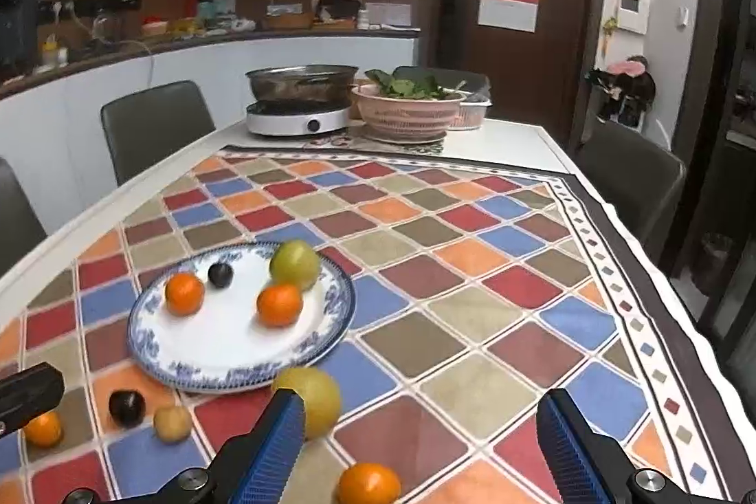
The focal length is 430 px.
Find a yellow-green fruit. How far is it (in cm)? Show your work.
Position in the image: (320, 395)
Endpoints: (290, 366), (332, 426)
Span in pixels = √((332 - 290)² + (426 - 366)²) = 73 px
True span ≈ 4.6 cm
Distance = focal length · true span / span in pixels = 430 · 4.6 / 73 = 27.1 cm
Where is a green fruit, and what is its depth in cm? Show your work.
Position in the image: (294, 264)
Endpoints: (273, 255), (320, 272)
Span in pixels = √((320 - 273)² + (272 - 255)²) = 50 px
True span ≈ 4.8 cm
Distance = focal length · true span / span in pixels = 430 · 4.8 / 50 = 41.3 cm
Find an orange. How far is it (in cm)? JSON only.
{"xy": [370, 487], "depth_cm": 21.7}
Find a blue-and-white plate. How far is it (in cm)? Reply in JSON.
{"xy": [217, 348], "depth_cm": 32.4}
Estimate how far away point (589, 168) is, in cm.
86.7
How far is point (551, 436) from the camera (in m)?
0.100
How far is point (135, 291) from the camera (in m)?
0.382
